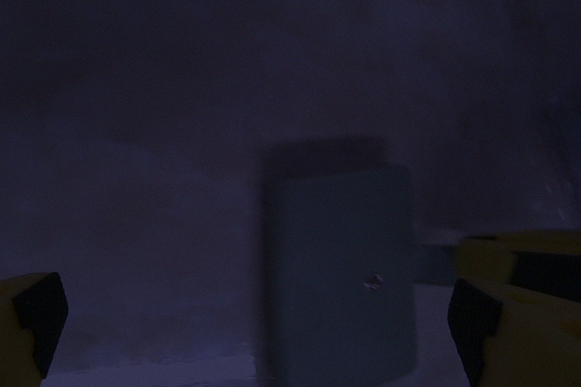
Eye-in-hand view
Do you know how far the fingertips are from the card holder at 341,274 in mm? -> 105
